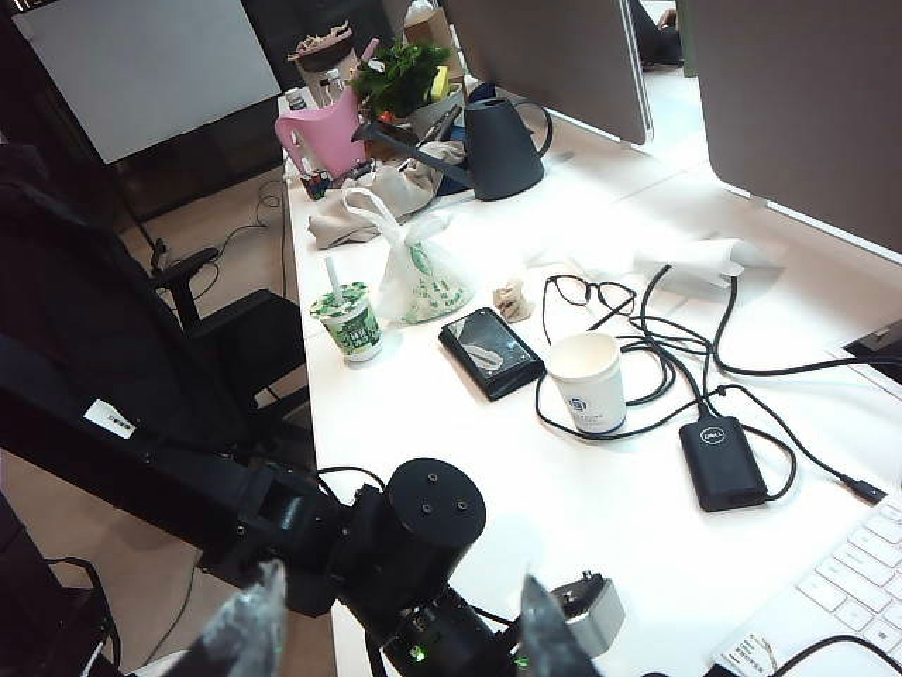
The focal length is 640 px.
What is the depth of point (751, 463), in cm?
54.9
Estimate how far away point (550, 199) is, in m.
1.193
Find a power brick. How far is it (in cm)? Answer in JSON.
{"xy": [722, 463], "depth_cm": 55.7}
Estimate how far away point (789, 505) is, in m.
0.526
